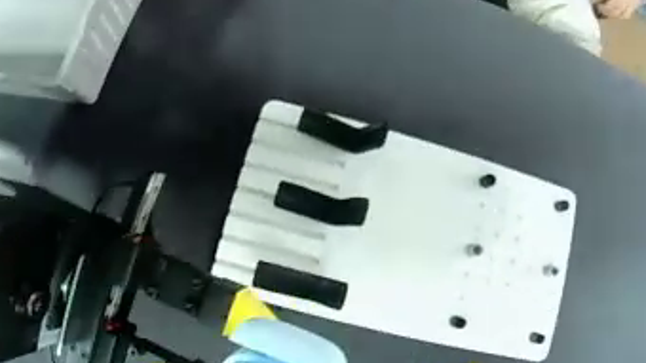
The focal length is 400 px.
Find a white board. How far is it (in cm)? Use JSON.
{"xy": [453, 261], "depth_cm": 31.6}
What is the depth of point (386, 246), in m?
0.315
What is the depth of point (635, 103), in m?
0.351
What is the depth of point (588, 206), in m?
0.333
